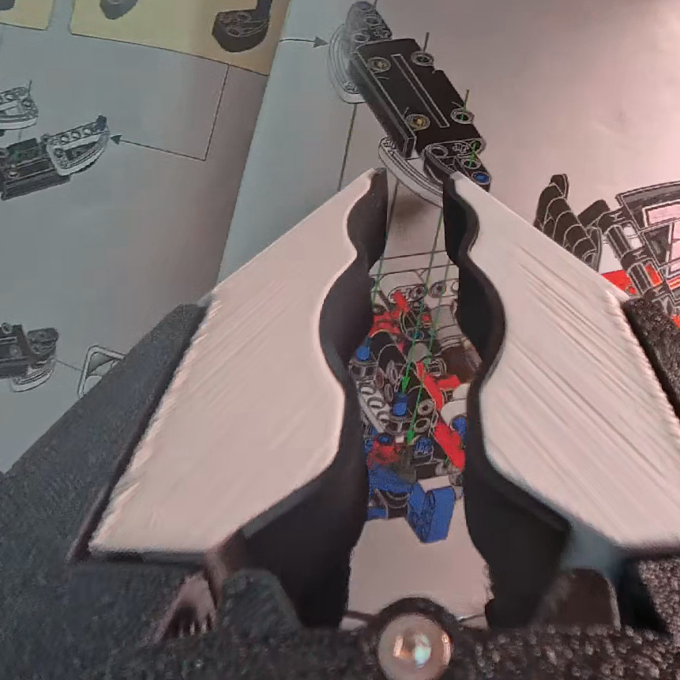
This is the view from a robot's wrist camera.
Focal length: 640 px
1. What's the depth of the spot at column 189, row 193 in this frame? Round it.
That's 18 centimeters.
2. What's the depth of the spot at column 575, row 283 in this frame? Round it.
That's 9 centimeters.
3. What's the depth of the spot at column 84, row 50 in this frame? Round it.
That's 19 centimeters.
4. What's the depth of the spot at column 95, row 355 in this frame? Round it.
That's 19 centimeters.
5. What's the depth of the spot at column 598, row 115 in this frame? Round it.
That's 15 centimeters.
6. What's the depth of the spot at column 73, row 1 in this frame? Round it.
That's 19 centimeters.
